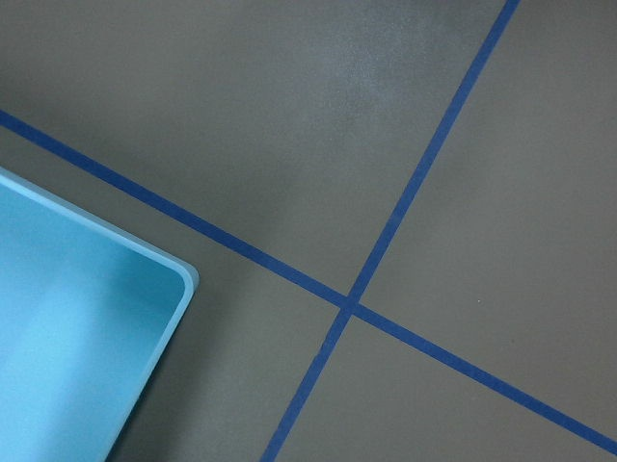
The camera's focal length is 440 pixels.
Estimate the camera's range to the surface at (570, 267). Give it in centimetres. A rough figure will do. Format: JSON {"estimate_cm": 37}
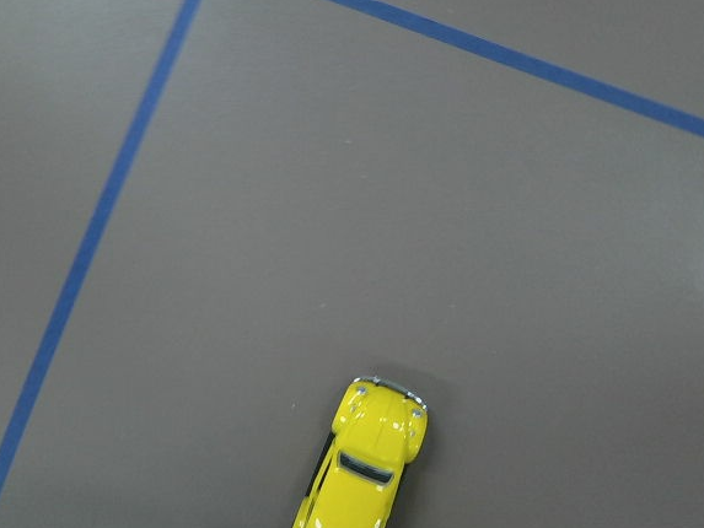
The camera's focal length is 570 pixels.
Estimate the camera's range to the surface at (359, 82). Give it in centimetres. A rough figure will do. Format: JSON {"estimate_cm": 33}
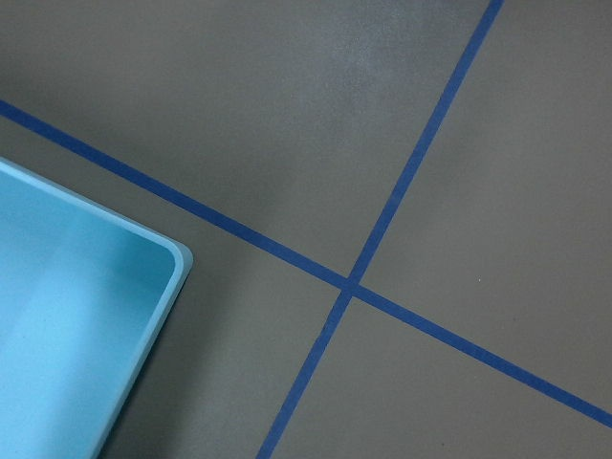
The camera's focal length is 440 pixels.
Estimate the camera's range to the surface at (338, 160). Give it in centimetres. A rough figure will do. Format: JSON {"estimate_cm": 35}
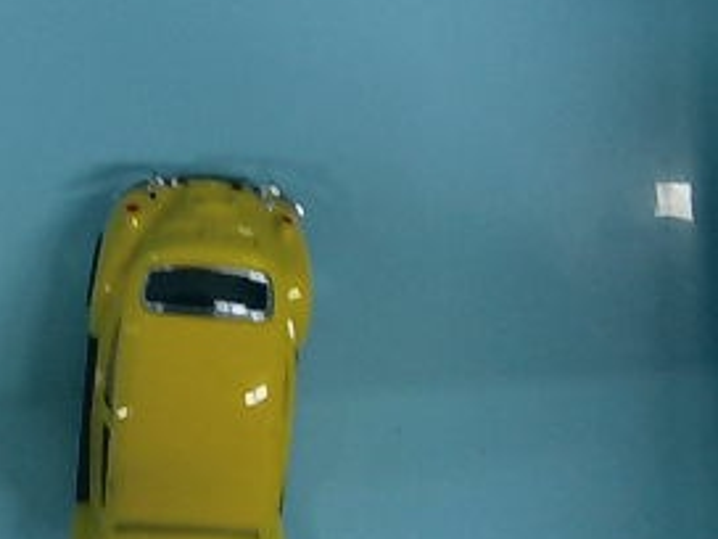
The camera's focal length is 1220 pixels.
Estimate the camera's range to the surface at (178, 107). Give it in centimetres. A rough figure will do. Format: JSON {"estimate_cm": 27}
